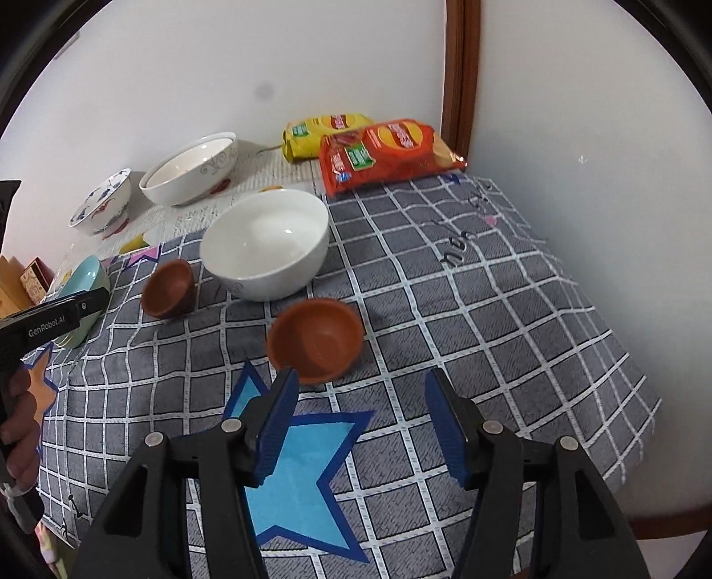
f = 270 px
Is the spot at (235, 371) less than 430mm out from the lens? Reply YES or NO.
YES.

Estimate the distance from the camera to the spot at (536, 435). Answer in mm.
Maybe 159mm.

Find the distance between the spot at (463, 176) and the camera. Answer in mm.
357mm from the camera.

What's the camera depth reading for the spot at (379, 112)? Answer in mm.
It's about 479mm away.

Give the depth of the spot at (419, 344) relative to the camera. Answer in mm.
Depth: 214mm.

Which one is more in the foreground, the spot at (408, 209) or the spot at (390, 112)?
The spot at (408, 209) is nearer the lens.

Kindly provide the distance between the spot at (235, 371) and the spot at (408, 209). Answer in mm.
About 261mm, straight-line.

